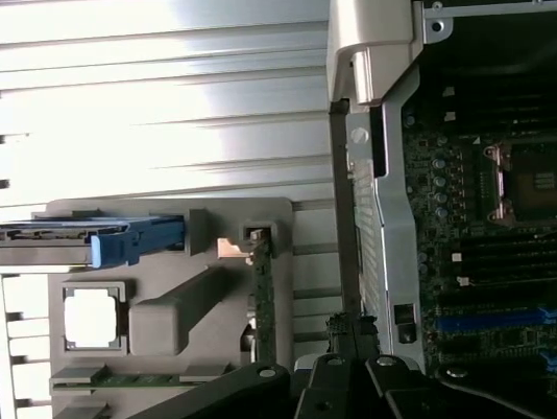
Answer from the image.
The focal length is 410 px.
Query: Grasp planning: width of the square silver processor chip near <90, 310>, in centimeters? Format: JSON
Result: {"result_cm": 4.4}
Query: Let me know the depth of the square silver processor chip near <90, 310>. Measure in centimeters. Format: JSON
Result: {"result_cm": 35.0}
